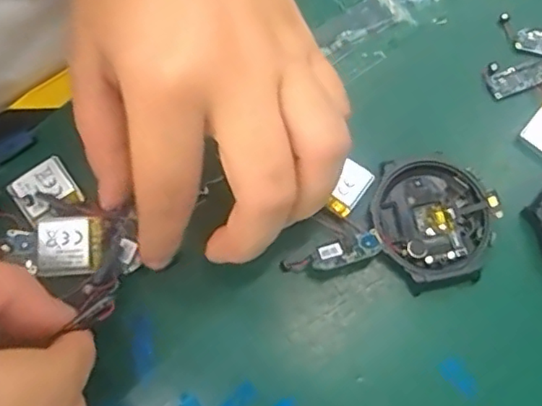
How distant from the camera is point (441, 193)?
0.237 m

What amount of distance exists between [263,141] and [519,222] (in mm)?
124

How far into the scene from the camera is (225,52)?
178mm

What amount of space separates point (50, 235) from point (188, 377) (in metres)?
0.073

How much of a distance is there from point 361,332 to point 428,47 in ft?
0.435

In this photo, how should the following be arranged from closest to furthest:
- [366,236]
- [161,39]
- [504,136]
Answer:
[161,39] → [366,236] → [504,136]

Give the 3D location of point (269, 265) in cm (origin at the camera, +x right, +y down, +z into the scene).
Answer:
(0.1, 2.4, 23.5)

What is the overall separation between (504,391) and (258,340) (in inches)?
3.69

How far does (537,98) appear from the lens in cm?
24.8

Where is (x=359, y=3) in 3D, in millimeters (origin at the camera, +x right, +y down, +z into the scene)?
(43, -96, 266)

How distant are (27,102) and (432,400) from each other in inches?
7.94

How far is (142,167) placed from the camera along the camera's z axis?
0.188m

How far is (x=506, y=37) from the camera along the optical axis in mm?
260

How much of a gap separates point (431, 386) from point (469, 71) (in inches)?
5.38

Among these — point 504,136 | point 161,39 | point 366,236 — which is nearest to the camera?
point 161,39

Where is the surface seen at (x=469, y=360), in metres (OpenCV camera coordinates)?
(0.076, 0.059, 0.221)

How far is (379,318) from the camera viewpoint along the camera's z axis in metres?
0.227

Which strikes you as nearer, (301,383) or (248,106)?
(248,106)

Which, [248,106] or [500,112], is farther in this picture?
[500,112]

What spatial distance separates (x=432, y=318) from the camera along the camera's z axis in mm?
227

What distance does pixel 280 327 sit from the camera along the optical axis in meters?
0.230

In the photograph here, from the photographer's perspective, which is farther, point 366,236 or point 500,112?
point 500,112

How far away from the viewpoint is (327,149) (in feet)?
0.598
